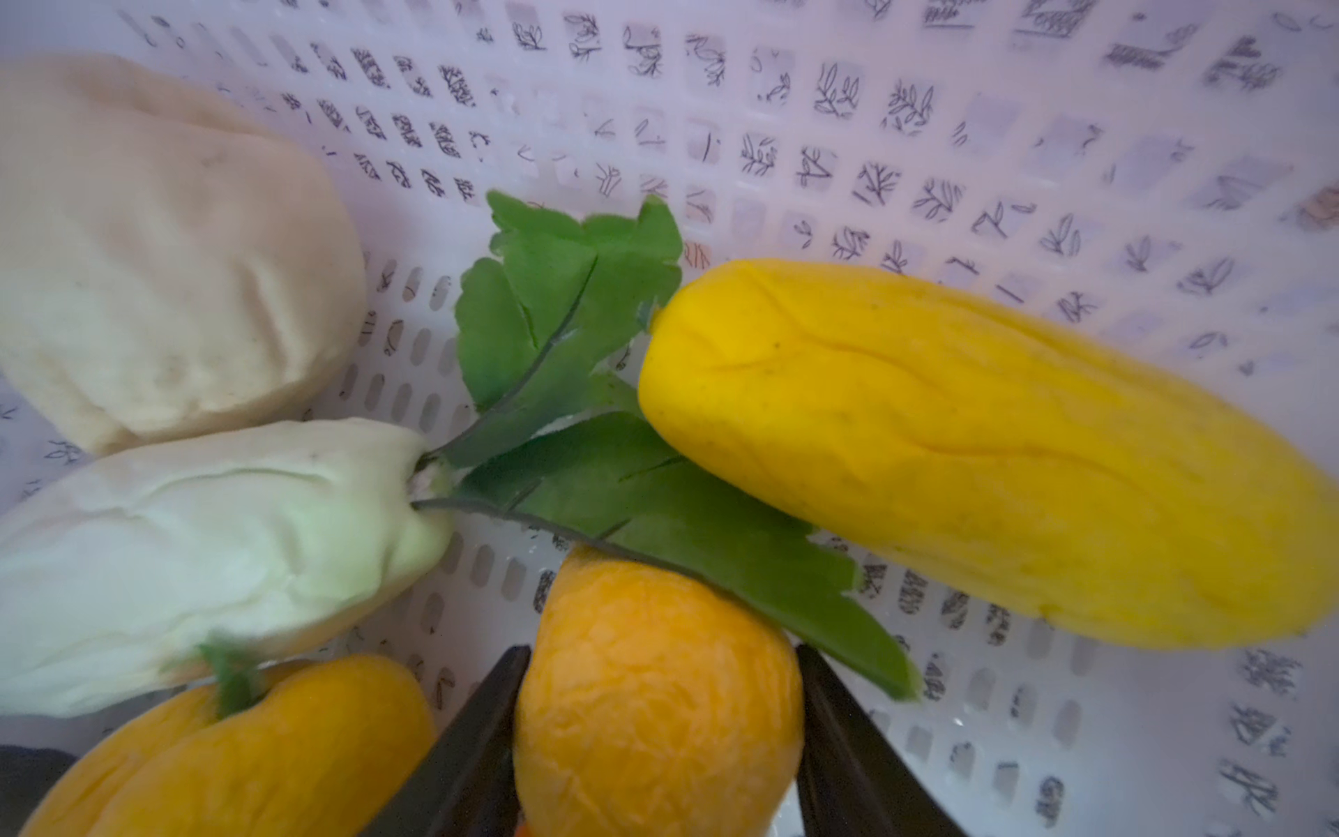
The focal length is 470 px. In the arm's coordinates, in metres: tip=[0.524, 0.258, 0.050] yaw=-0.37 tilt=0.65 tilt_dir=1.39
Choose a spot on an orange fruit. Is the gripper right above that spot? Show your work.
Orange fruit: pixel (651, 725)
Going straight down, the gripper lands at: (657, 674)
Offset right in the picture: about 0.003 m
Offset up in the picture: about 0.002 m
Picture right, in the arm's axes = (cos(yaw), sin(yaw)) = (cos(-0.37), sin(-0.37)) = (0.932, -0.362)
Picture up, in the arm's axes = (-sin(yaw), cos(yaw)) = (0.362, 0.932)
Move = offset right * picture right + offset up * picture up = 0.003 * (0.932, -0.362) + 0.002 * (0.362, 0.932) = (0.004, 0.001) m
Target = tip + move = (0.524, 0.258) + (0.004, 0.001) = (0.528, 0.259) m
Distance to move = sqrt(0.004^2 + 0.001^2) = 0.004 m
Lined up (within 0.02 m)? 0.004 < 0.02, so yes
